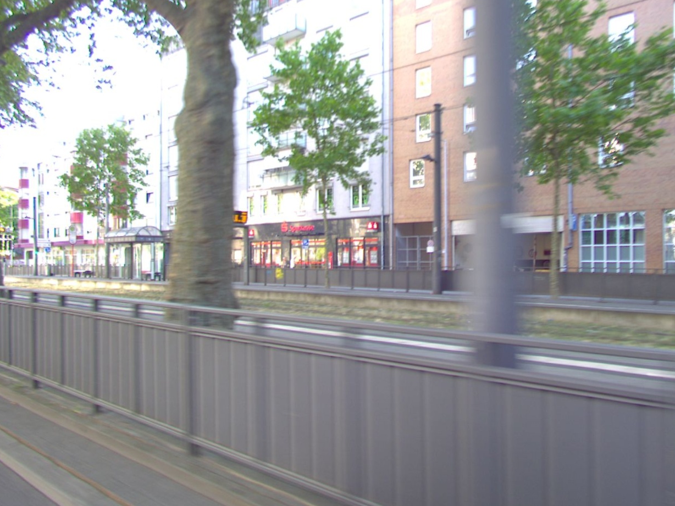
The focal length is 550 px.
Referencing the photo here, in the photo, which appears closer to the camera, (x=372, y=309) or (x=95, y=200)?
(x=372, y=309)

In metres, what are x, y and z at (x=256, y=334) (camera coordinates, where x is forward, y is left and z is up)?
(8.71, 1.27, -1.25)

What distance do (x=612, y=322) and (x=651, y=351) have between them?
142 inches

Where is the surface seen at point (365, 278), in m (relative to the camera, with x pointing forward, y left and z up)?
(22.00, -1.16, -1.00)

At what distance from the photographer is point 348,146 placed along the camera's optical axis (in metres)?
21.7

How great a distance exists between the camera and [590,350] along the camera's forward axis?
8777 millimetres

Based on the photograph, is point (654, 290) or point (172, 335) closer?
point (172, 335)

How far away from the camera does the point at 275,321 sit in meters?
10.4

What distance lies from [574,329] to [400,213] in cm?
2362

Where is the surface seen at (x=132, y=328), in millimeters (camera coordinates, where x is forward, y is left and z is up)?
(9810, 3583, -1295)

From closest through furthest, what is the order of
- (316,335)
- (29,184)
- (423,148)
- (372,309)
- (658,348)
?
(316,335)
(658,348)
(372,309)
(423,148)
(29,184)

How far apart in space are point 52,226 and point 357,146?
62087 millimetres

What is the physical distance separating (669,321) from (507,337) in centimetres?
406

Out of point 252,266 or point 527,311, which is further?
point 252,266

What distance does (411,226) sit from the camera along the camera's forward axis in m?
37.1

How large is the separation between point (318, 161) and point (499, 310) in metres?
9.76

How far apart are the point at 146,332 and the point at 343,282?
1391 centimetres

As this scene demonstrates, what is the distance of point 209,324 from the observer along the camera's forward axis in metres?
6.39

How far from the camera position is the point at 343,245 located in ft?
130

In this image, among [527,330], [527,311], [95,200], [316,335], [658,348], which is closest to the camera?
[316,335]

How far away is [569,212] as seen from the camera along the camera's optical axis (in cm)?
2770

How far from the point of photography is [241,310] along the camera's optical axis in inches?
281

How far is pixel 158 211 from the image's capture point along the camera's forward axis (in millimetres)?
55288
